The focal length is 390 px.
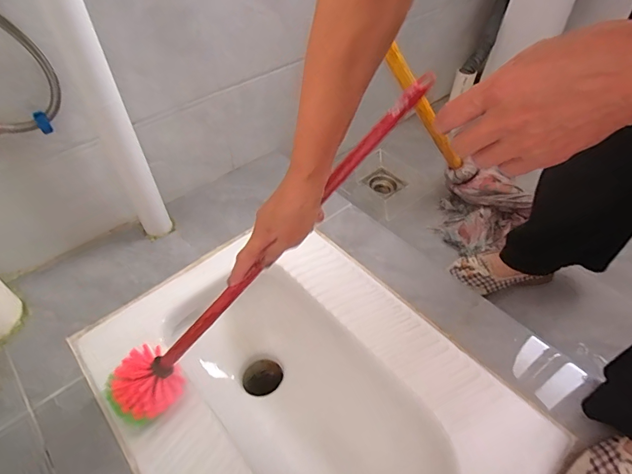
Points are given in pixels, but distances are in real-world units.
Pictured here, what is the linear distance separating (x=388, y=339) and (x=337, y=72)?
39.6 cm

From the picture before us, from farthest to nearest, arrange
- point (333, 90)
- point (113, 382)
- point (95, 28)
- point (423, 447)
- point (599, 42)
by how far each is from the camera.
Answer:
point (423, 447), point (95, 28), point (113, 382), point (333, 90), point (599, 42)

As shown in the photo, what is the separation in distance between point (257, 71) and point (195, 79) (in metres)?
0.128

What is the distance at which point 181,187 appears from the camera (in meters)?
0.766

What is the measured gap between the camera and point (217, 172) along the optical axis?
0.804m

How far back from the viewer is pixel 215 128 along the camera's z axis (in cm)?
75.6

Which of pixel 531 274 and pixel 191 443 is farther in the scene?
pixel 531 274

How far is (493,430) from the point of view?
0.502m

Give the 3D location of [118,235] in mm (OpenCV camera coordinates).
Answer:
(-368, -2, 719)

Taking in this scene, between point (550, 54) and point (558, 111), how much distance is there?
34 millimetres

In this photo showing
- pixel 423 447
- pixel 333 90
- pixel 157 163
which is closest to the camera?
pixel 333 90

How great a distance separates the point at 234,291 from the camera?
469mm

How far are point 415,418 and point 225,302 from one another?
38.7 cm

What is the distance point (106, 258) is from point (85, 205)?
0.320 ft

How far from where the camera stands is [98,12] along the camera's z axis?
0.516m

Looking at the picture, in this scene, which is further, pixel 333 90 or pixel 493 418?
pixel 493 418

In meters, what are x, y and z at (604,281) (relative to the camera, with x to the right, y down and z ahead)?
(0.610, 0.094, 0.838)

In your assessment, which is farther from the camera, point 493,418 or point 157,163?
point 157,163

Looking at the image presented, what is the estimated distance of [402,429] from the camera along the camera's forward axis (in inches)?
24.75

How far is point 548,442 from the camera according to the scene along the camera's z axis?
0.492m

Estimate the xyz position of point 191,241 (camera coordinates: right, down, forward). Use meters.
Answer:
(-0.231, 0.008, 0.718)

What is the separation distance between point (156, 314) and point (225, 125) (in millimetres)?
385

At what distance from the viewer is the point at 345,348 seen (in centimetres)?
73.0
